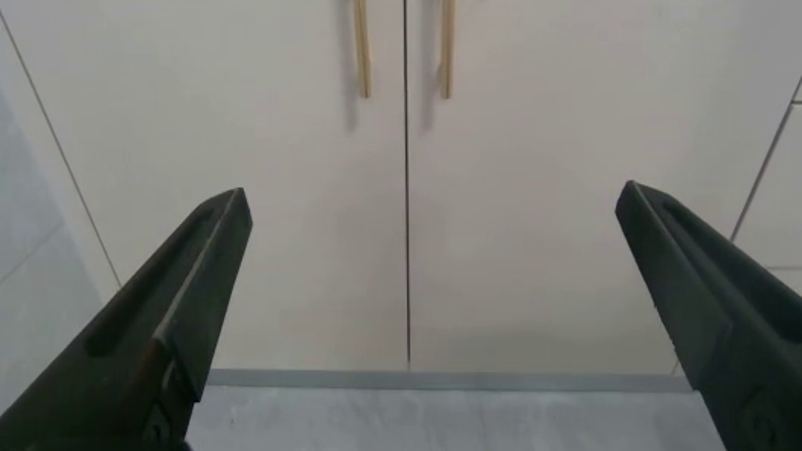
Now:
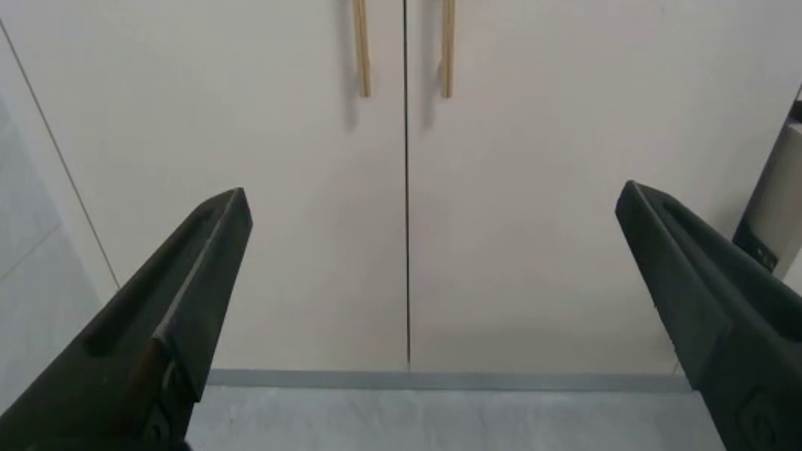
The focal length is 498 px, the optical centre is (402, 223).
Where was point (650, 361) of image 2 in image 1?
[650, 362]
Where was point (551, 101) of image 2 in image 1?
[550, 102]
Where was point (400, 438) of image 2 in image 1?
[400, 438]
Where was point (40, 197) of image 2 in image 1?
[43, 198]
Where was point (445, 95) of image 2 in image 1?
[445, 96]
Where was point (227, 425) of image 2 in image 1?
[228, 425]
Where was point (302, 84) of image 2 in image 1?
[303, 86]
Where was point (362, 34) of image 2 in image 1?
[362, 36]
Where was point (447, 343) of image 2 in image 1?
[447, 343]
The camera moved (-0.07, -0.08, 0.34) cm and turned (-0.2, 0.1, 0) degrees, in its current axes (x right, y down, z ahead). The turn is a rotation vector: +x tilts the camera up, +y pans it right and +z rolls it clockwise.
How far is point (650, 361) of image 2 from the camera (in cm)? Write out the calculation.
Match in image 1: (650, 362)
Lens distortion: small
With the camera's turn undone = (650, 362) rotated by (0.2, -0.1, 0) degrees = (649, 360)
Shift in x = 649 - 650 = -1 px, too small to triangulate
Depth by eye ~ 74.8 cm
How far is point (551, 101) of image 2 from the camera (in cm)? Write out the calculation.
Match in image 1: (550, 102)
Lens distortion: small
With the camera's turn undone = (550, 102) rotated by (0.2, -0.1, 0) degrees = (549, 100)
Shift in x = 549 - 551 = -2 px, too small to triangulate
Depth by eye ~ 52.2 cm
